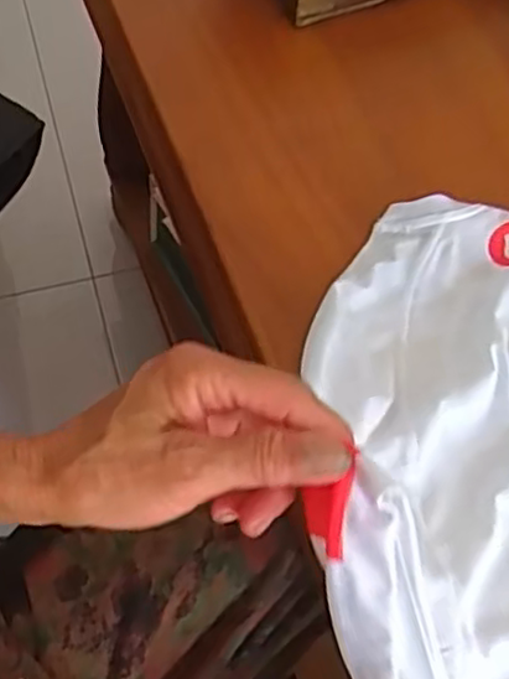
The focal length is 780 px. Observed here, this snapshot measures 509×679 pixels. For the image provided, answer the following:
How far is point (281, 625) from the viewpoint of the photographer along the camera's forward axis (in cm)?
48.9

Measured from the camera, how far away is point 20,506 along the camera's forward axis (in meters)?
0.278

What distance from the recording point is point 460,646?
0.393 m

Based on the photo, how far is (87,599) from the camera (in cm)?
42.8

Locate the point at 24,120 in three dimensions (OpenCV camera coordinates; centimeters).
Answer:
(-15.6, -14.8, 51.0)

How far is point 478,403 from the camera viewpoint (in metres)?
0.470

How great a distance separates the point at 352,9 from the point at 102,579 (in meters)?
0.463

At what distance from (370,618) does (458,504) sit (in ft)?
0.501

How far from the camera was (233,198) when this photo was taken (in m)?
0.541

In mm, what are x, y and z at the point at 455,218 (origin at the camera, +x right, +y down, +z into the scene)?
(124, -77, 524)

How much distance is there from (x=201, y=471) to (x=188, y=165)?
0.337 meters

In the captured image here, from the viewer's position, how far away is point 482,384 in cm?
47.6

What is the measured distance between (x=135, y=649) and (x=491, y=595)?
189 mm

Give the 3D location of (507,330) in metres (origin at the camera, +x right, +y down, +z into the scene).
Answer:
(0.147, -0.006, 0.499)

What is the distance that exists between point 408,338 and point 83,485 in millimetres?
284

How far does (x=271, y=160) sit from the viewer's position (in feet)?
1.848

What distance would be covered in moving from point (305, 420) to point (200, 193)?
0.983 ft

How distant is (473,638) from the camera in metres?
0.406
